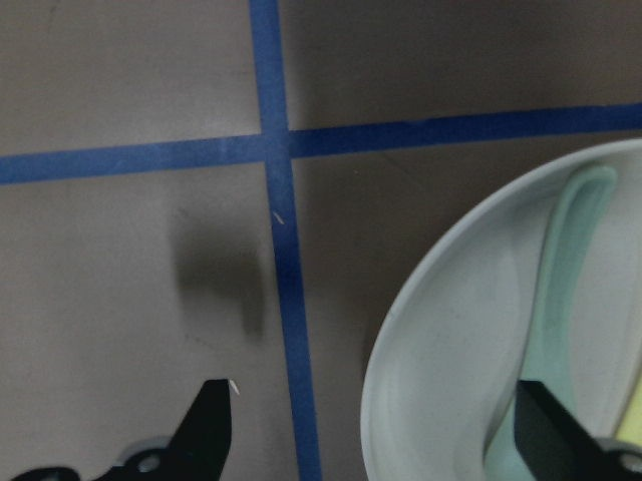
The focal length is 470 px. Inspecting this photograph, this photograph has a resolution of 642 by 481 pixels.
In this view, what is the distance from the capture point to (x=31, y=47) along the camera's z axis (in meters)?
0.17

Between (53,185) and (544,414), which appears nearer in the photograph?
(544,414)

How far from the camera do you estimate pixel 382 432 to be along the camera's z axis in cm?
21.6

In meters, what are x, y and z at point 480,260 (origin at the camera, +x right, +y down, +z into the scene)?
(0.064, 0.008, 0.198)

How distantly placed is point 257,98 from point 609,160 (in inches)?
5.49

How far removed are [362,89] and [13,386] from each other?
191 millimetres

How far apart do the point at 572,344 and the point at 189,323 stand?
170 mm

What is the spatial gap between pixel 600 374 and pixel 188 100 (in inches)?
8.50

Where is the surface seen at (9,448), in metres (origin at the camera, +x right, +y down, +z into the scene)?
(-0.142, 0.093, 0.207)

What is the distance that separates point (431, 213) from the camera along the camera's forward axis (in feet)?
0.63

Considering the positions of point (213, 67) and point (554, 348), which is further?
point (554, 348)

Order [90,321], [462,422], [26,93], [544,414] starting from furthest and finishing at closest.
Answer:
[462,422]
[90,321]
[26,93]
[544,414]

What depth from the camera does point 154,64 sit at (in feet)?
0.56

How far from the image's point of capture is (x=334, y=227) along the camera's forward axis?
190mm

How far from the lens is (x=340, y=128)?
0.592 feet

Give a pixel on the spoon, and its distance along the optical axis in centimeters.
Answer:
(562, 261), 19.4 centimeters

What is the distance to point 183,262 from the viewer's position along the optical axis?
0.19 metres

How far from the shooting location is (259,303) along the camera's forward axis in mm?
197
